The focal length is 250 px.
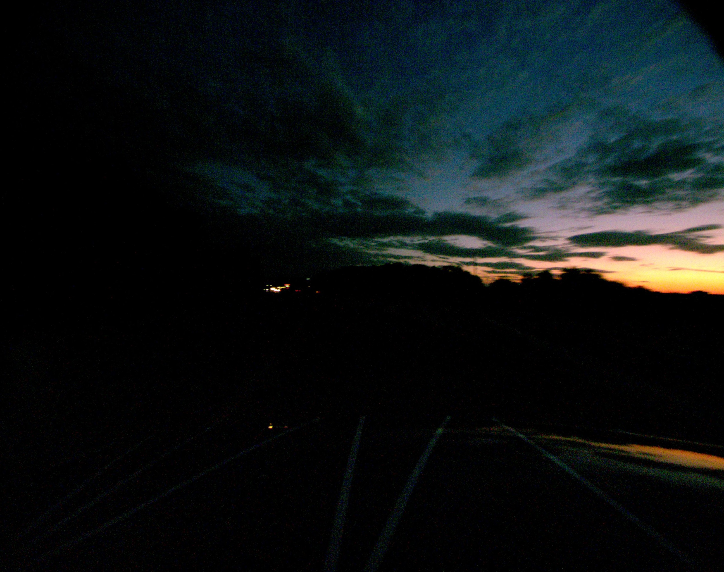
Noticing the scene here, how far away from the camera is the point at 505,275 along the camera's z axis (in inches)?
2749

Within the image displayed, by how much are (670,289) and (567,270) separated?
4462 cm

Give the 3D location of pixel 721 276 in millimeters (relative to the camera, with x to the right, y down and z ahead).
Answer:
(97451, -3457, 69171)

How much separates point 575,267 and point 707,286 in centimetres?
4795

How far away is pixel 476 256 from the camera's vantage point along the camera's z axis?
56.5 metres

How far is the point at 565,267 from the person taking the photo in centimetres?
6098

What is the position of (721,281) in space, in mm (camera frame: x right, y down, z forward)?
(97156, -2018, 68951)

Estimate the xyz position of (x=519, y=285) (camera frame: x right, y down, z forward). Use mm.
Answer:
(39693, -1001, 64852)

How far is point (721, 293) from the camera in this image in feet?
227

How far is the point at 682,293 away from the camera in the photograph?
240ft

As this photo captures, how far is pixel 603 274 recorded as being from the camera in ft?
211

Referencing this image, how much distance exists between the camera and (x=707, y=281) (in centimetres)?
7109

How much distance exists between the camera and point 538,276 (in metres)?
62.0

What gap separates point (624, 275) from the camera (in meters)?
64.8
